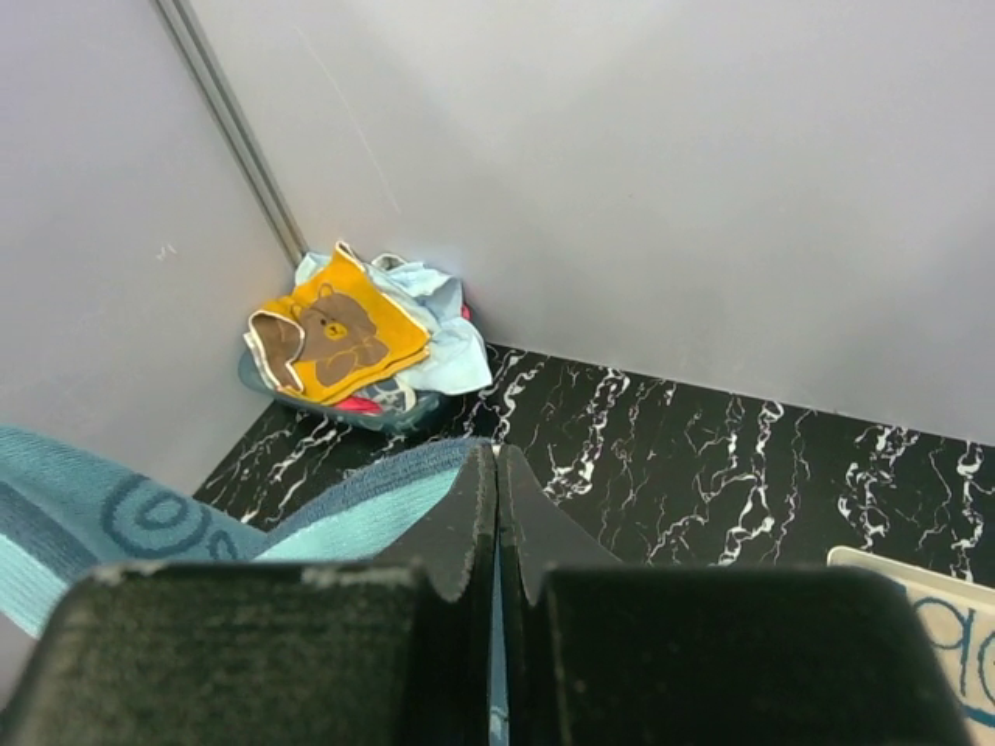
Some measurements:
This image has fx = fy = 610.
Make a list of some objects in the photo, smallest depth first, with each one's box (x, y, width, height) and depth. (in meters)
light blue cloth: [295, 252, 198, 143], 0.831 m
teal plastic basket: [238, 351, 208, 83], 0.861 m
yellow bear cloth: [246, 242, 183, 164], 0.965 m

